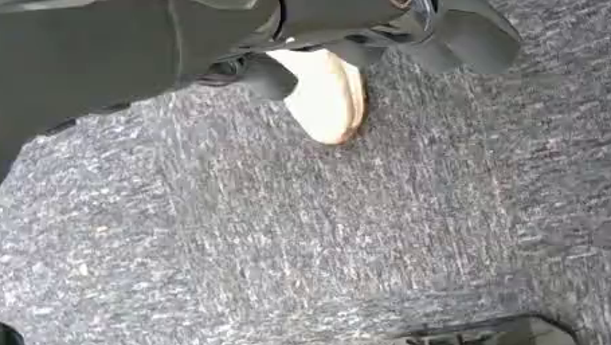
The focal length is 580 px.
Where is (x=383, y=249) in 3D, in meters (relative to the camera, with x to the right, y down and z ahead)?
(0.100, 0.098, 0.722)

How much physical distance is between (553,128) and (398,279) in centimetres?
26.4

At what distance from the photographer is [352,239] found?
743 millimetres

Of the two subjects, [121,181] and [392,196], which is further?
[121,181]

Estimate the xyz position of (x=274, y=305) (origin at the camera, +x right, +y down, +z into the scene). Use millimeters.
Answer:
(-42, 189, 816)

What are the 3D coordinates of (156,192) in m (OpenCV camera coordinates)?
(-0.225, 0.032, 0.906)

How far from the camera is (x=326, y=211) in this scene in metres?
0.758

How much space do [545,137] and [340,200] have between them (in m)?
0.268

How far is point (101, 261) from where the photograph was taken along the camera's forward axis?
98.3 cm

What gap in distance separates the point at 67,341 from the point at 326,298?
0.542 metres

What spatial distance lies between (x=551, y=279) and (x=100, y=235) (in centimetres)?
70.8

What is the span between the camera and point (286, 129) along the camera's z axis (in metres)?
0.777

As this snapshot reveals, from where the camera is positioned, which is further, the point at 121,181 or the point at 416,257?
the point at 121,181

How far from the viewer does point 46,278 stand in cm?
105.9

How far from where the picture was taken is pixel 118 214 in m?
0.950

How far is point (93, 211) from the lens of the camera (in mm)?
980

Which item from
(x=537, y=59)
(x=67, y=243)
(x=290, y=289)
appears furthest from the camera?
(x=67, y=243)

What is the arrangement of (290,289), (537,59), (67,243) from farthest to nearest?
(67,243), (290,289), (537,59)

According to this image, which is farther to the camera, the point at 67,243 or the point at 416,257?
the point at 67,243

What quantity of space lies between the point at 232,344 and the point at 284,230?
0.205m

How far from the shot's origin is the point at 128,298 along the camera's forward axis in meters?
0.961

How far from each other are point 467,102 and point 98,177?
611mm

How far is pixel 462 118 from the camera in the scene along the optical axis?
2.148 ft
